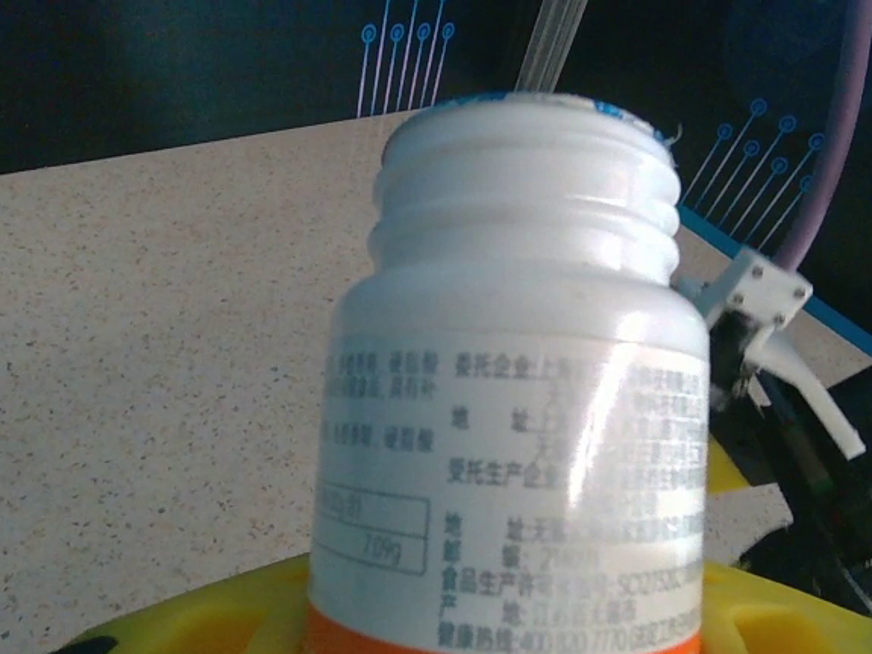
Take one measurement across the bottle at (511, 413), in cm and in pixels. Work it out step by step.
Physical size ≈ 4.2 cm
Edge pixels: (323, 407), (705, 420)
Size in the image = √((705 − 323)² + (420 − 407)²) = 382 px
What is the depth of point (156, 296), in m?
0.39
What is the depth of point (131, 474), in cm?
30.4
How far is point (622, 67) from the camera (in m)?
0.72
